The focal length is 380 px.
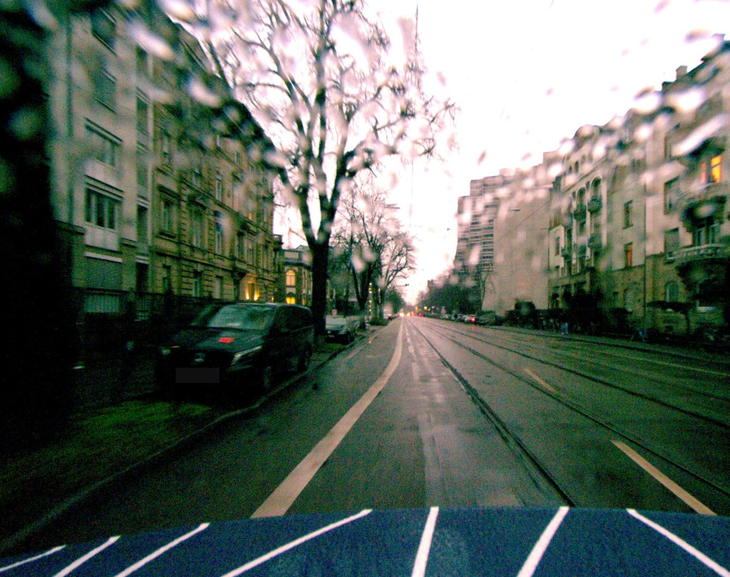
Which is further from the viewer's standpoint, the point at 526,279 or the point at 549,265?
the point at 526,279

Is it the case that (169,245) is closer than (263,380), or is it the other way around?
(263,380)

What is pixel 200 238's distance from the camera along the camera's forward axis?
28.4 meters

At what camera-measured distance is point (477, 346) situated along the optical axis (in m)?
17.3

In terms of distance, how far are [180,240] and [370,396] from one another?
21.7 m

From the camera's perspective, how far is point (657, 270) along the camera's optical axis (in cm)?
2453

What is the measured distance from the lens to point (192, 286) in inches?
1054

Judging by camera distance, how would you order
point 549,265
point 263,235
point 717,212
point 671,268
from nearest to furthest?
point 717,212 → point 671,268 → point 263,235 → point 549,265

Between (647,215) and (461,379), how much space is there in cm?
2681

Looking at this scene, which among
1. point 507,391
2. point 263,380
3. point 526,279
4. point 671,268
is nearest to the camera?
point 507,391

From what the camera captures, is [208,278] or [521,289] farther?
[521,289]

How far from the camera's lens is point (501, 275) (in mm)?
73861

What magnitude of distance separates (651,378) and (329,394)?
7.77m

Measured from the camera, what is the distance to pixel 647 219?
25931mm

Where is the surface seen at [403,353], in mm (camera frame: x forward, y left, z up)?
(15141, -1639, -2630)

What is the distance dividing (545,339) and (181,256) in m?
22.4

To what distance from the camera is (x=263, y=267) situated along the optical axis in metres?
39.1

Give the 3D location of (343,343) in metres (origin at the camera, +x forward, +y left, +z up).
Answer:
(20.45, 0.96, -2.94)

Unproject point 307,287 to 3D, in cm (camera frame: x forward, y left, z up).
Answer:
(5635, 736, -3)

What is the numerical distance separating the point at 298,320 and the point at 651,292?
1057 inches

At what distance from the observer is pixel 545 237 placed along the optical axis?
51.5 metres

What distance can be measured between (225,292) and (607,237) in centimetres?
3199

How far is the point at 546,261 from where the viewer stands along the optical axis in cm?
5120
